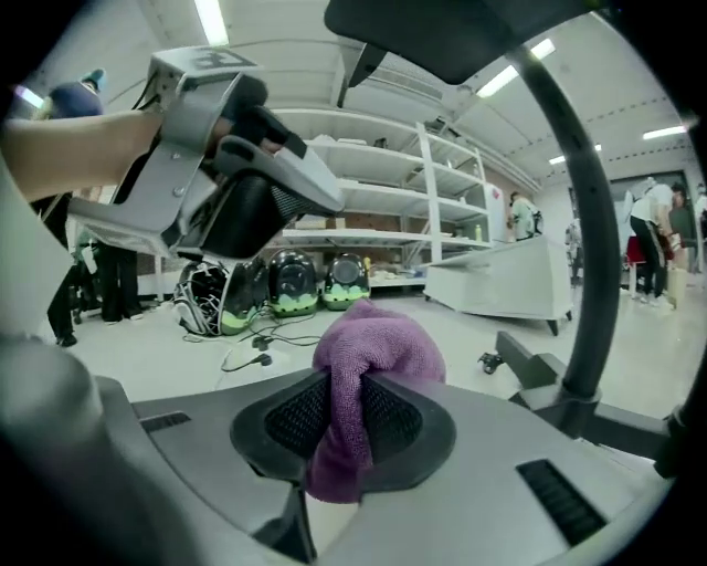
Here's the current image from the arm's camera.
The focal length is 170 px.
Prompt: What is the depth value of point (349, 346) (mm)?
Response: Approximately 96mm

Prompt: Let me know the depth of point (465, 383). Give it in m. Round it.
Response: Approximately 0.33m

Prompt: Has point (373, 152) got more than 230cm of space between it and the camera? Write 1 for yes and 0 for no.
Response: 0

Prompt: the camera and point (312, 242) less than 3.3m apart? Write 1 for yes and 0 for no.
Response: 1

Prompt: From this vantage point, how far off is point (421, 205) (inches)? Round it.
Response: Approximately 67in

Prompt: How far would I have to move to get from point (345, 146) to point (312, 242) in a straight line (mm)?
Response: Approximately 1028mm

